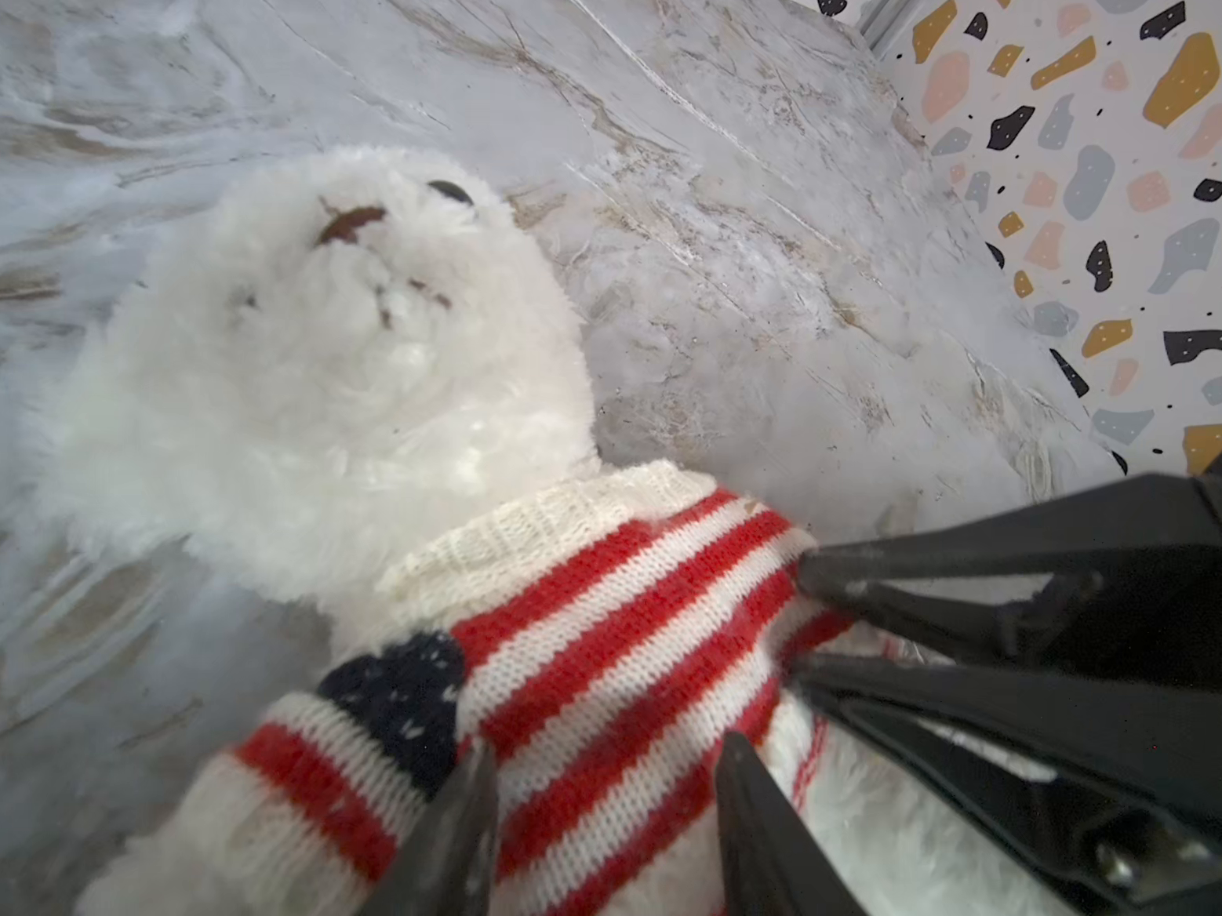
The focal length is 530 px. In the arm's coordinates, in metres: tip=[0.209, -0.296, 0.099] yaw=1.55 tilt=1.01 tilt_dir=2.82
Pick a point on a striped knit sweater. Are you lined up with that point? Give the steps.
Striped knit sweater: pixel (597, 630)
Where the gripper would land if it went straight down: (593, 776)
Offset right in the image ≈ 0.000 m
Offset up in the image ≈ 0.025 m
Image right, in the arm's axes = (cos(yaw), sin(yaw)) = (cos(1.55), sin(1.55)) = (0.021, 1.000)
Image up, in the arm's axes = (-sin(yaw), cos(yaw)) = (-1.000, 0.021)
Move = offset right · image right + offset up · image up = 0.000 · (0.021, 1.000) + 0.025 · (-1.000, 0.021) = (-0.025, 0.001) m
New position = tip + move = (0.209, -0.296) + (-0.025, 0.001) = (0.184, -0.295) m
Distance to move = √((-0.025)² + 0.001²) = 0.025 m
Lined up (within 0.02 m)? 0.025 ≥ 0.02, so no
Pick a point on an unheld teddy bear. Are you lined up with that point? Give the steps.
Unheld teddy bear: pixel (320, 408)
Where the gripper would land if it went straight down: (593, 776)
Offset right in the image ≈ -0.058 m
Offset up in the image ≈ 0.062 m
Image right, in the arm's axes = (cos(yaw), sin(yaw)) = (cos(1.55), sin(1.55)) = (0.021, 1.000)
Image up, in the arm's axes = (-sin(yaw), cos(yaw)) = (-1.000, 0.021)
Move = offset right · image right + offset up · image up = -0.058 · (0.021, 1.000) + 0.062 · (-1.000, 0.021) = (-0.063, -0.057) m
New position = tip + move = (0.209, -0.296) + (-0.063, -0.057) = (0.146, -0.353) m
Distance to move = √((-0.063)² + (-0.057)²) = 0.085 m
Lined up (within 0.02 m)? 0.085 ≥ 0.02, so no
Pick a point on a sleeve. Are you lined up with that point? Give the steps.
Sleeve: pixel (299, 809)
Where the gripper would land if it went straight down: (593, 776)
Offset right in the image ≈ -0.048 m
Offset up in the image ≈ -0.004 m
Image right, in the arm's axes = (cos(yaw), sin(yaw)) = (cos(1.55), sin(1.55)) = (0.021, 1.000)
Image up, in the arm's axes = (-sin(yaw), cos(yaw)) = (-1.000, 0.021)
Move = offset right · image right + offset up · image up = -0.048 · (0.021, 1.000) + (-0.004) · (-1.000, 0.021) = (0.003, -0.048) m
New position = tip + move = (0.209, -0.296) + (0.003, -0.048) = (0.212, -0.344) m
Distance to move = √(0.003² + (-0.048)²) = 0.048 m
Lined up (within 0.02 m)? 0.048 ≥ 0.02, so no
